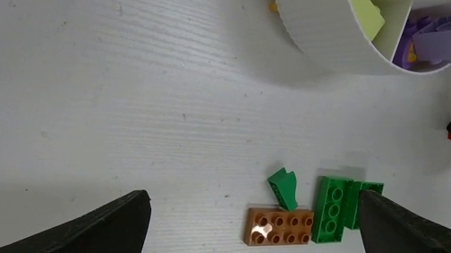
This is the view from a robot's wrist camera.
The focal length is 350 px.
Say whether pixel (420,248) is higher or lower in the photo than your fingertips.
lower

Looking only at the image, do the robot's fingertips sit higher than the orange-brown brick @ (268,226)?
yes

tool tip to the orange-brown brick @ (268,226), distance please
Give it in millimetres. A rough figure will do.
about 157 mm

